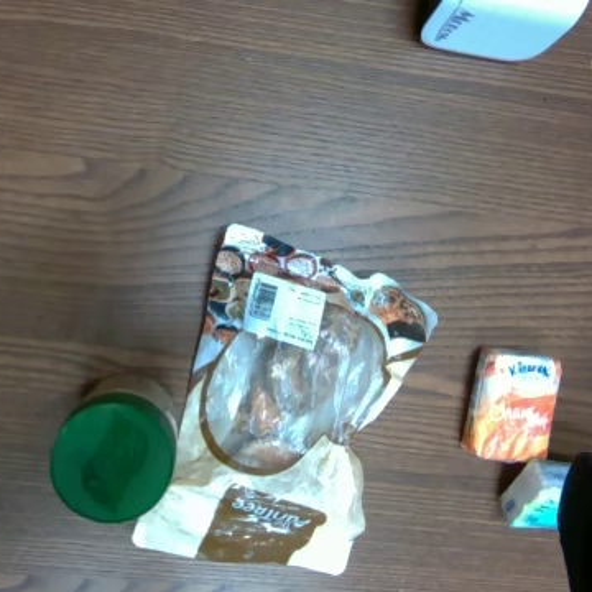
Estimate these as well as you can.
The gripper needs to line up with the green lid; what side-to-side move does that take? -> Left: 6.5 cm
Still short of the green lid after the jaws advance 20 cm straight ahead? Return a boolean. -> False
